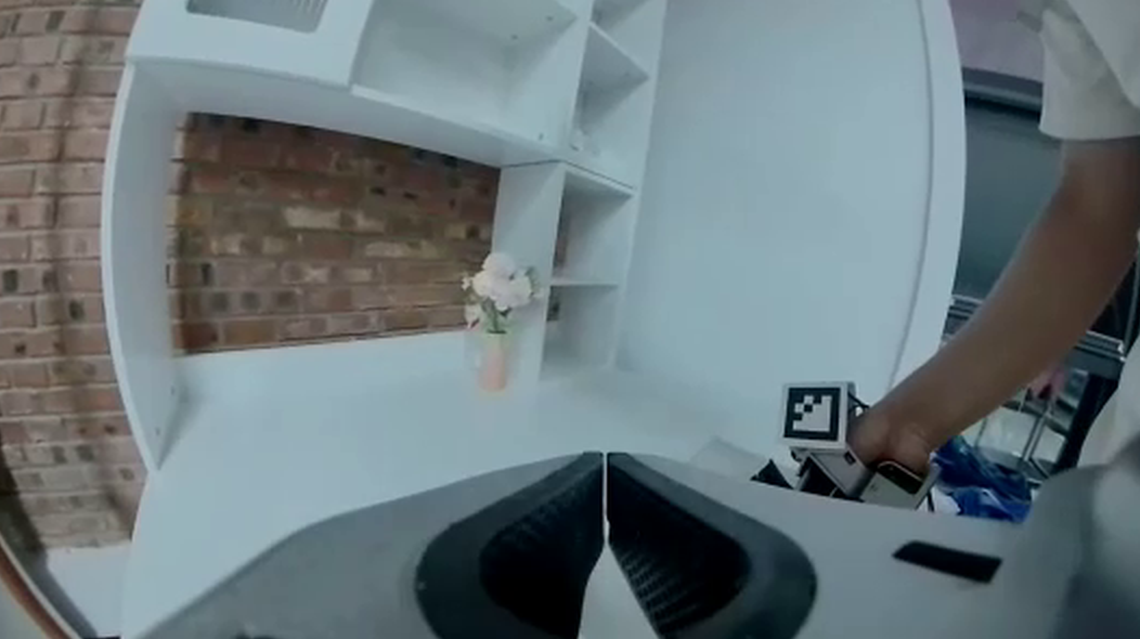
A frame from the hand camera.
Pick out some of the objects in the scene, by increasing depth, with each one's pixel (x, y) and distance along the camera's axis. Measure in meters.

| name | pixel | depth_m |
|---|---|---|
| white flower bouquet | [499, 289] | 0.577 |
| pink vase | [493, 364] | 0.675 |

